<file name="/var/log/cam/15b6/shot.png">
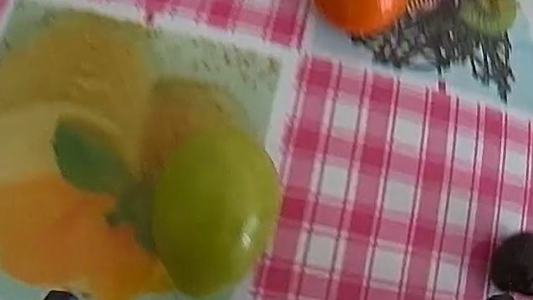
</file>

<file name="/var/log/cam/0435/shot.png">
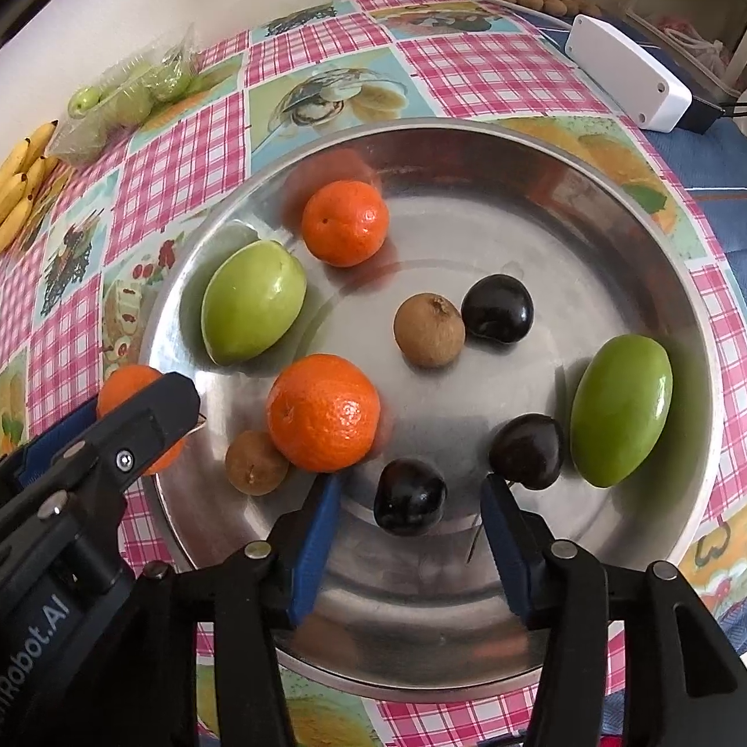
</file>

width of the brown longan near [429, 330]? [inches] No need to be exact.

1 in

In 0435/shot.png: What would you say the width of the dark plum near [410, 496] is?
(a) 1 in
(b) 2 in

(a)

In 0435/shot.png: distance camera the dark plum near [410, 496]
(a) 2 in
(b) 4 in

(b)

